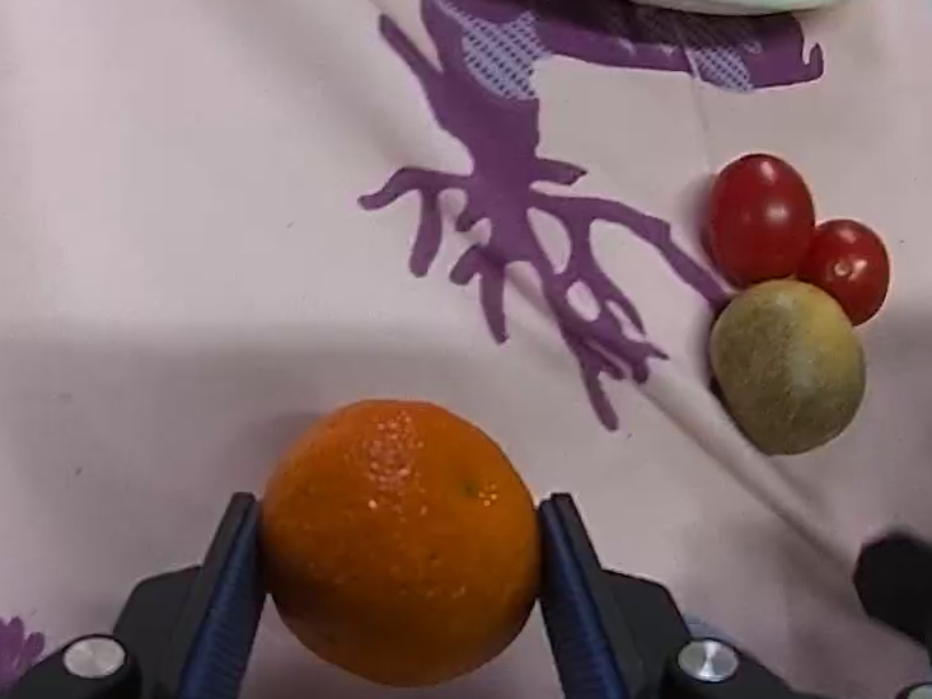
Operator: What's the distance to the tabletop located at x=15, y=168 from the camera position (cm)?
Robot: 16.4 centimetres
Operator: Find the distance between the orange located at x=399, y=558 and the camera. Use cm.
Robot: 10.0 centimetres
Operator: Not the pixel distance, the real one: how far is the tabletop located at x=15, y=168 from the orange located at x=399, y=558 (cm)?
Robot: 12.8 centimetres
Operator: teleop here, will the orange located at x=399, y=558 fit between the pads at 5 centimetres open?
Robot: Yep
